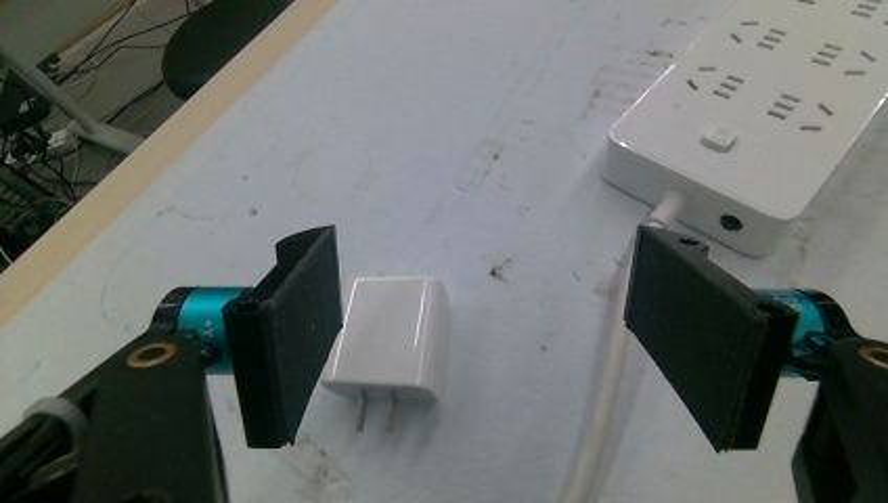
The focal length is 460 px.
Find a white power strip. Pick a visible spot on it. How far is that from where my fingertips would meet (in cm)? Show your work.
Where the fingertips would meet: pixel (483, 281), depth ≈ 11.4 cm
White power strip: pixel (738, 133), depth ≈ 20.3 cm
Ahead = object depth - fingertip depth = 20.3 - 11.4 = 8.9 cm
Right of the fingertips ≈ 12.2 cm
Down from the fingertips ≈ -6.1 cm
Straight-line distance = sqrt(ahead^2 + right^2 + down^2) = sqrt(8.9^2 + 12.2^2 + (-6.1)^2) = 16.3 cm
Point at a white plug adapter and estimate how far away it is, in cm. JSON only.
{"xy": [390, 348], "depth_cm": 18.3}
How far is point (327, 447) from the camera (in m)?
0.20
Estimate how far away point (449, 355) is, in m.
0.21
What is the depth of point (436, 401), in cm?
19.4
